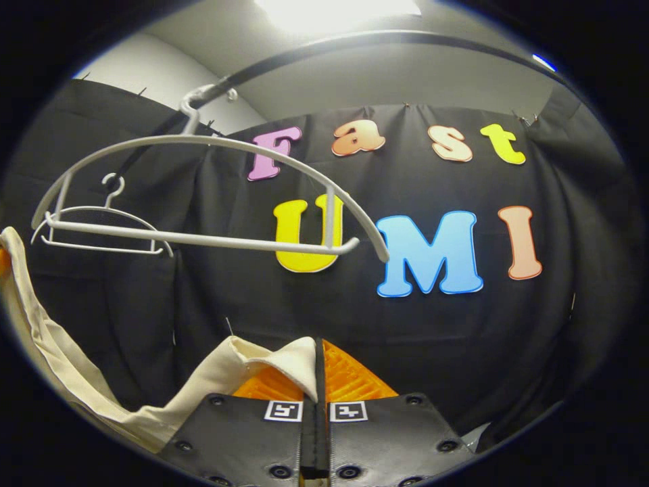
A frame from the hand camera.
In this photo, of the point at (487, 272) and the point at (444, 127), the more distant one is the point at (444, 127).
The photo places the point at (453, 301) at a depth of 55.9 centimetres.
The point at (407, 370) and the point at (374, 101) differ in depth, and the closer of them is the point at (407, 370).
